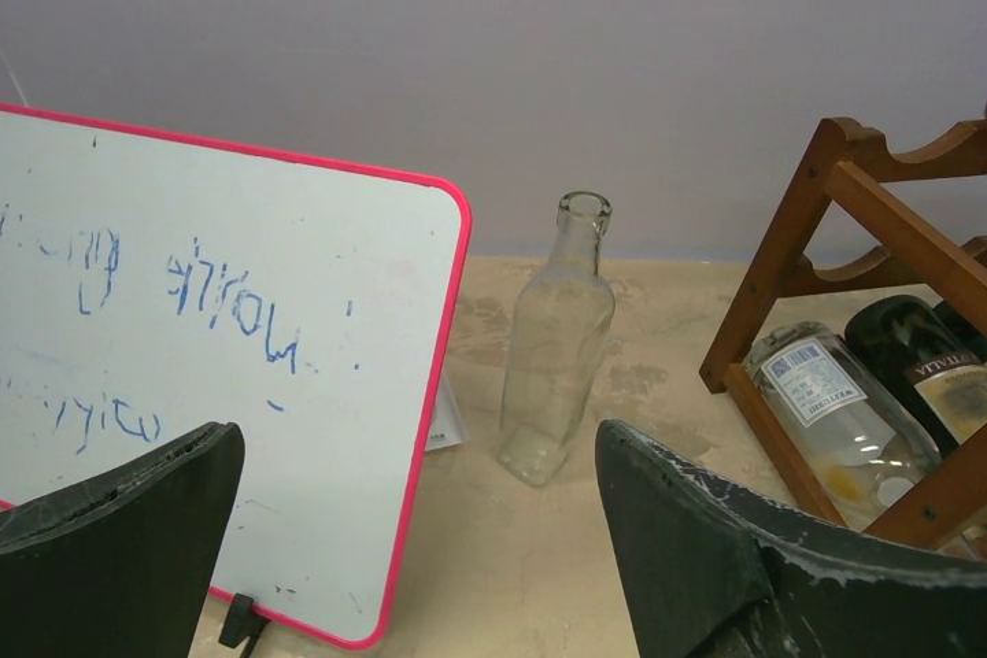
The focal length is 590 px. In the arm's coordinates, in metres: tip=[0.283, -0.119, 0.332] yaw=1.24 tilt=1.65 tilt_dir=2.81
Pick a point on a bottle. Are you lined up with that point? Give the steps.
Bottle: at (565, 305)
Where the gripper would land if it went straight down: below the image
Gap right in the image ≈ 0.085 m
Gap up in the image ≈ 0.190 m
Image right, in the arm's axes = (cos(yaw), sin(yaw)) = (cos(1.24), sin(1.24)) = (0.325, 0.946)
Image up, in the arm's axes = (-sin(yaw), cos(yaw)) = (-0.946, 0.325)
Move = gap right × image right + gap up × image up = 0.085 × (0.325, 0.946) + 0.190 × (-0.946, 0.325) = (-0.152, 0.142) m
Goal = tip + move = (0.283, -0.119) + (-0.152, 0.142) = (0.131, 0.023) m
Distance to move = √((-0.152)² + 0.142²) = 0.208 m
Lined up (within 0.02 m)? 0.208 ≥ 0.02, so no
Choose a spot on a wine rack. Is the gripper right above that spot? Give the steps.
Wine rack: at (847, 165)
Where the gripper would land if it went straight down: below the image
Gap right in the image ≈ 0.278 m
Gap up in the image ≈ 0.271 m
Image right, in the arm's axes = (cos(yaw), sin(yaw)) = (cos(1.24), sin(1.24)) = (0.325, 0.946)
Image up, in the arm's axes = (-sin(yaw), cos(yaw)) = (-0.946, 0.325)
Move = gap right × image right + gap up × image up = 0.278 × (0.325, 0.946) + 0.271 × (-0.946, 0.325) = (-0.166, 0.351) m
Goal = tip + move = (0.283, -0.119) + (-0.166, 0.351) = (0.117, 0.232) m
Distance to move = √((-0.166)² + 0.351²) = 0.388 m
Lined up (within 0.02 m)? 0.388 ≥ 0.02, so no
